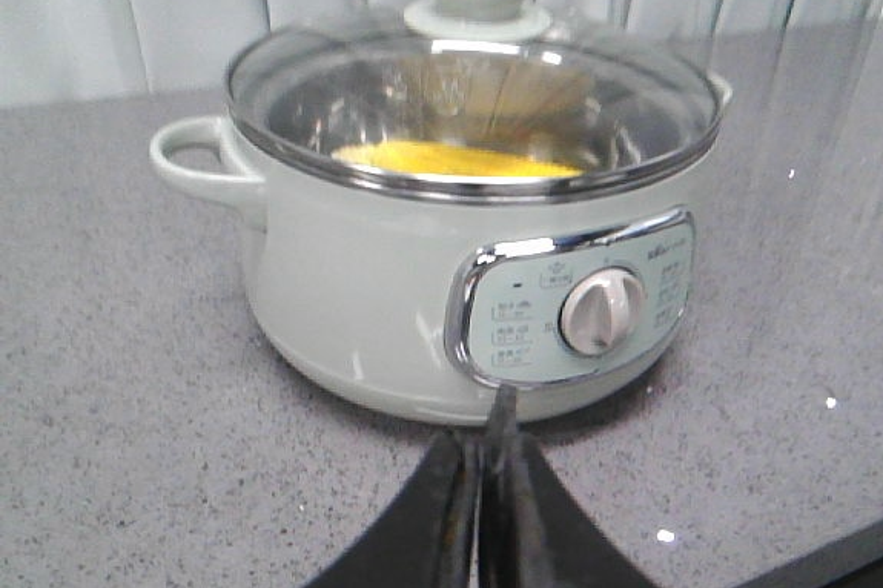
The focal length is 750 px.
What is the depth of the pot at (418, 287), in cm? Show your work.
Real size ≈ 24.4 cm
Opposite edges: (150, 146), (692, 255)
Apparent size = √((692 - 150)² + (255 - 146)²) = 553 px
Depth = focal length × real size / apparent size = 750 × 24.4 / 553 = 33.1 cm
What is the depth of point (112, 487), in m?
0.335
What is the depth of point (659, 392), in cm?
40.4
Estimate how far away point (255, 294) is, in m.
0.371
